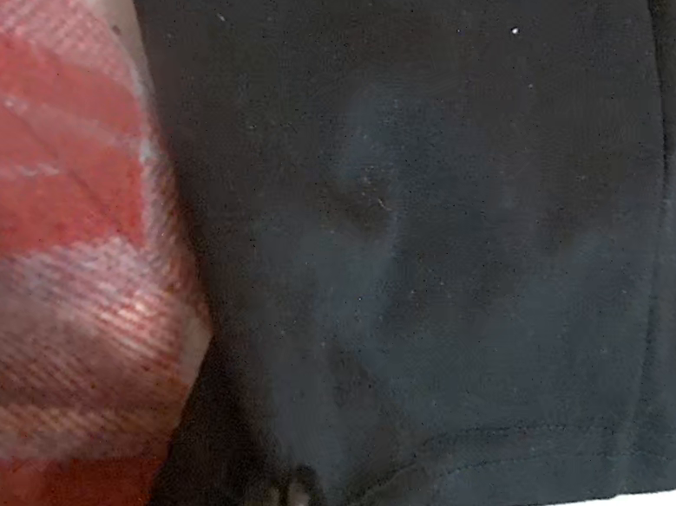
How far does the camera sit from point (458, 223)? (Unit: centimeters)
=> ~14.3 cm
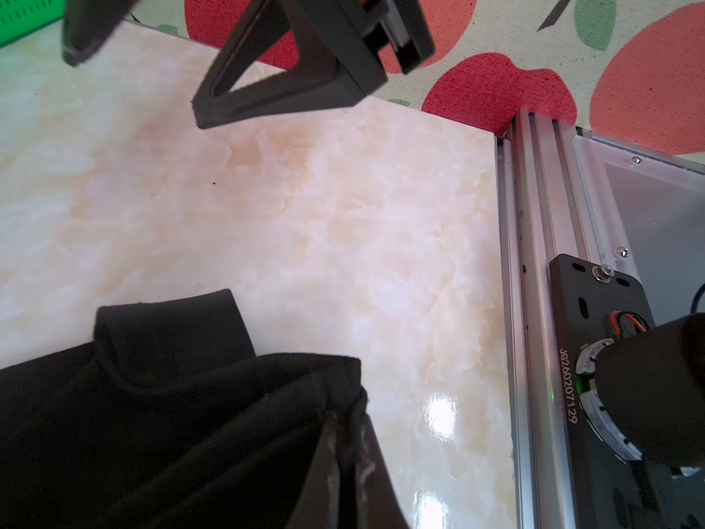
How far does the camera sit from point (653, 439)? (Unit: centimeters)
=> ~15.4 cm
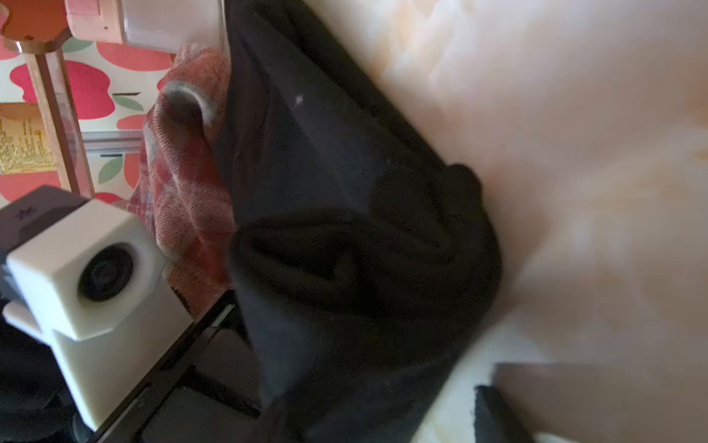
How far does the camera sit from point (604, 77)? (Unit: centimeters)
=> ~6.1 cm
